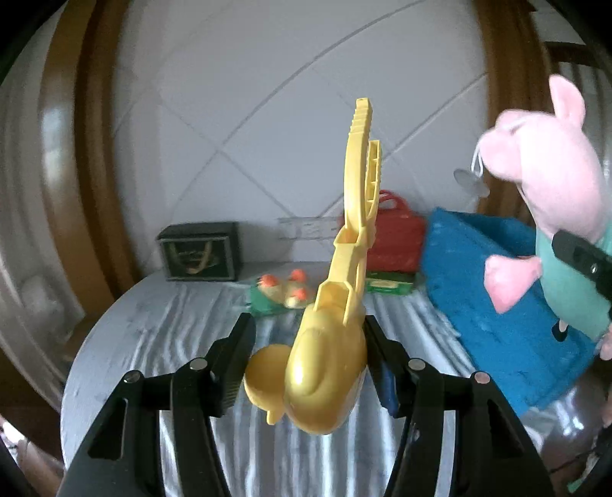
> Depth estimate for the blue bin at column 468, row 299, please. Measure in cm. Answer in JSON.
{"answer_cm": 44.3}
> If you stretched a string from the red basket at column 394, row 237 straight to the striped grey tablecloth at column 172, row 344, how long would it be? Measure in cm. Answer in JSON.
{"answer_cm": 72.1}
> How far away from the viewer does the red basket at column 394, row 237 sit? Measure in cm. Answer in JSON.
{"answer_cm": 71.3}
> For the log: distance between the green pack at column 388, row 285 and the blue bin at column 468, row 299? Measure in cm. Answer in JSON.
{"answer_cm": 29.0}
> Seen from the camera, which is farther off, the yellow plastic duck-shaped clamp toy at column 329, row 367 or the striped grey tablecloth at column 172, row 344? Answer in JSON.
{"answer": "striped grey tablecloth"}
